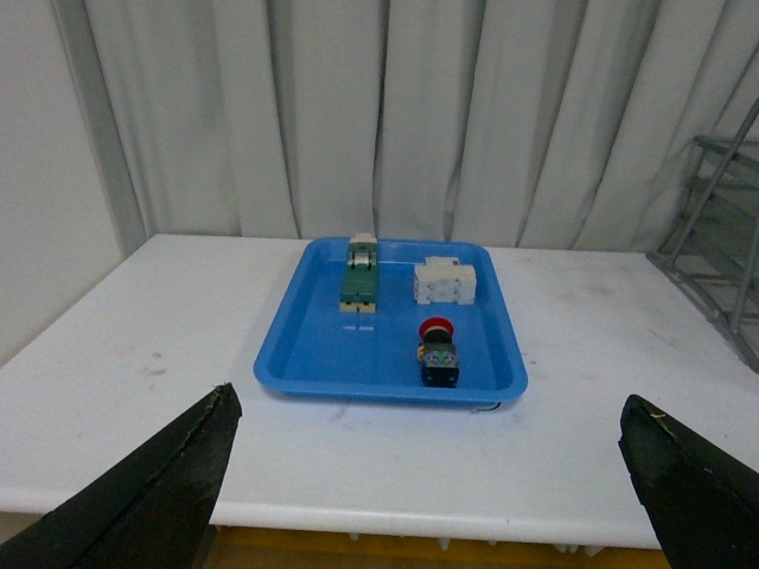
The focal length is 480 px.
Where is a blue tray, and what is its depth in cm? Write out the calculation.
Position in the image: (323, 350)
Opposite edges: (277, 313), (511, 327)
Size in the image = √((511 - 277)² + (327 - 313)²) = 234 px
Real size ≈ 26.1 cm
Depth = focal length · real size / size in the image = 480 · 26.1 / 234 = 53.5 cm
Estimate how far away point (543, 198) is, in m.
0.693
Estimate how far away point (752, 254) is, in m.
0.506
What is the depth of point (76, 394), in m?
0.465
